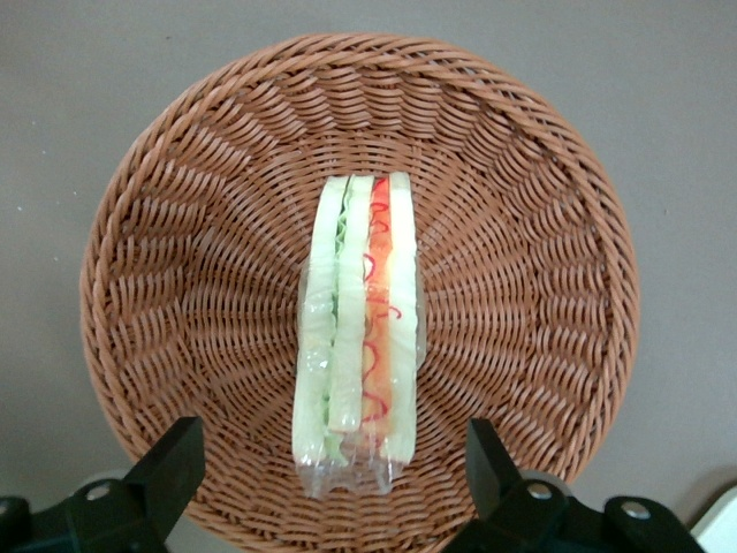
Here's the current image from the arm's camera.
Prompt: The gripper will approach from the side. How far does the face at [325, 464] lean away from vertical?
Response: 78°

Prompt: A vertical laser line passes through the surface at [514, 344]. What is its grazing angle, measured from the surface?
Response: 87°

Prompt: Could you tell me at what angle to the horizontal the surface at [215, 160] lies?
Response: 67°

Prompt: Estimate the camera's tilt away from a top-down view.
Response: 9°

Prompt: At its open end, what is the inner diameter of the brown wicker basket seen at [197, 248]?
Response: 26.5cm

